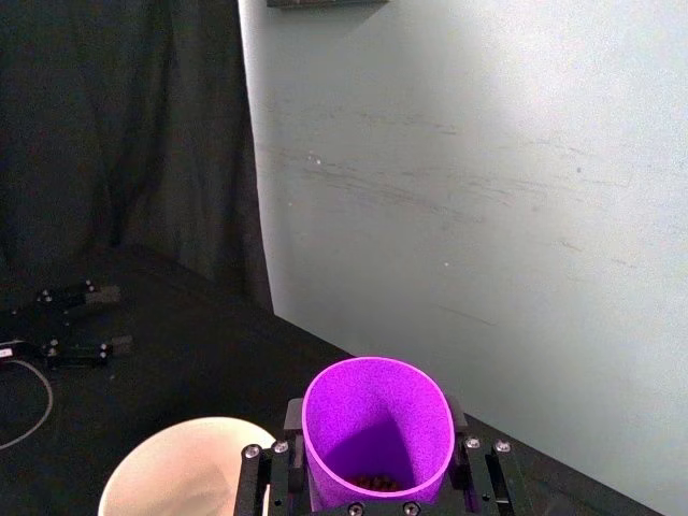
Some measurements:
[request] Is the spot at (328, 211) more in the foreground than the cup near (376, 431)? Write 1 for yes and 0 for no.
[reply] 0
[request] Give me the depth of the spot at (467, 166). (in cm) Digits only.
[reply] 70.5
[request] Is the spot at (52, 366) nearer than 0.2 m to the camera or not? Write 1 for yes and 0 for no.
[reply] 0
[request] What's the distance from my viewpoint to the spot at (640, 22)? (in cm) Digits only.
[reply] 51.7
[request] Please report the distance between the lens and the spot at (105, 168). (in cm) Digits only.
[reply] 83.9
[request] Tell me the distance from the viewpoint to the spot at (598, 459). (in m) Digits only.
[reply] 0.717
